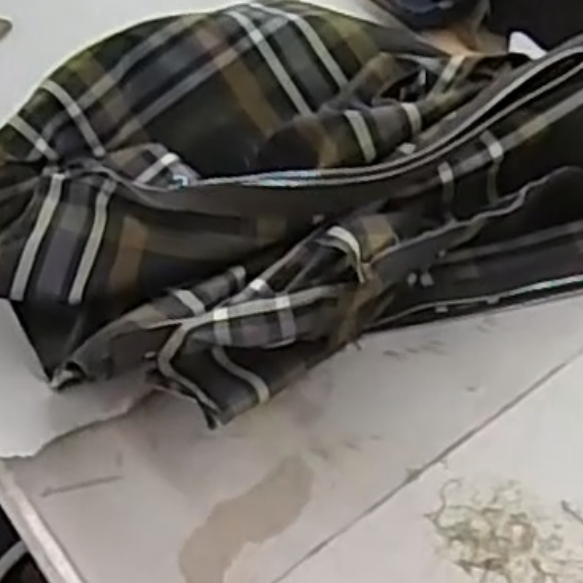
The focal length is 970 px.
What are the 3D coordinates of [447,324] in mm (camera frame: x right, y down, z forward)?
(80, 17, 495)

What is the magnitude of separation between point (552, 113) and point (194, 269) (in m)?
0.191

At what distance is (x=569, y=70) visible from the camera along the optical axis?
0.479 m

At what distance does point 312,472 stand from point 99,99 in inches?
9.24

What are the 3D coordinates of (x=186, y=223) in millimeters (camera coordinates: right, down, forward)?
(-50, -33, 468)

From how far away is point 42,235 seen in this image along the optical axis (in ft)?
1.576

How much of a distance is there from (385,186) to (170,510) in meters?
0.178

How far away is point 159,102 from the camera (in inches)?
21.49

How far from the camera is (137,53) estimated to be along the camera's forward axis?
21.10 inches

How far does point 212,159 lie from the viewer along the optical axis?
1.853 ft

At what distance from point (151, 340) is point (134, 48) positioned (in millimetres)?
187

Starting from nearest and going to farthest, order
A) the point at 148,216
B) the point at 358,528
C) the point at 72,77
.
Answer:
the point at 358,528 → the point at 148,216 → the point at 72,77

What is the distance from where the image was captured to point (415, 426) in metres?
0.454

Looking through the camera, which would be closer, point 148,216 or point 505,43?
point 148,216

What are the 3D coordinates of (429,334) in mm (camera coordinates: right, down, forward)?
(70, 22, 491)

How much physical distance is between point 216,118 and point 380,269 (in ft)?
0.597

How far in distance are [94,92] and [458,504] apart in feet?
0.946

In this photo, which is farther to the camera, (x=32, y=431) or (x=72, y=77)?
(x=72, y=77)

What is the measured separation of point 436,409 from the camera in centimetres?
46.0

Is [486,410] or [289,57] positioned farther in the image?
[289,57]

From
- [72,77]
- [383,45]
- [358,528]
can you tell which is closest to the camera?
[358,528]

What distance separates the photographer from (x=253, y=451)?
452mm

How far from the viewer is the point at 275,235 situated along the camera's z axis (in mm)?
453
